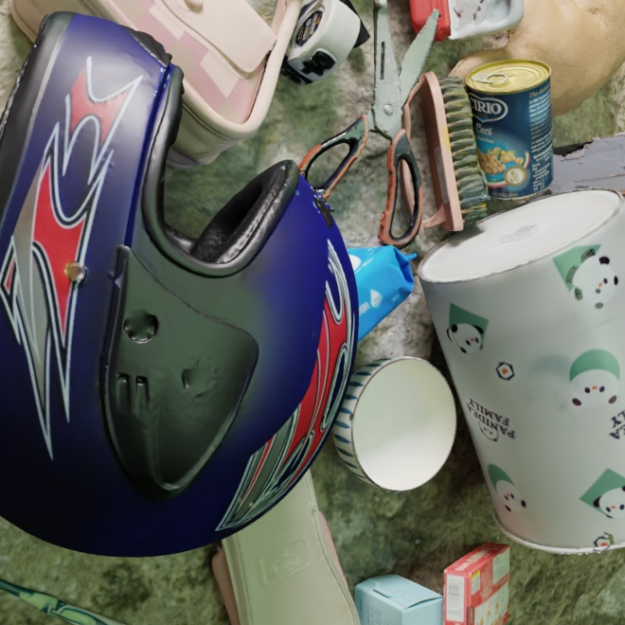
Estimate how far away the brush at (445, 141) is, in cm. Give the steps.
Edge pixels: (427, 71), (458, 231)
True size across the view ≈ 14.9 cm
Apparent size = √((458 - 427)² + (231 - 71)²) = 163 px
Focal length ≈ 870 px
Distance from the camera = focal length · true size / apparent size = 870 · 14.9 / 163 = 79.5 cm
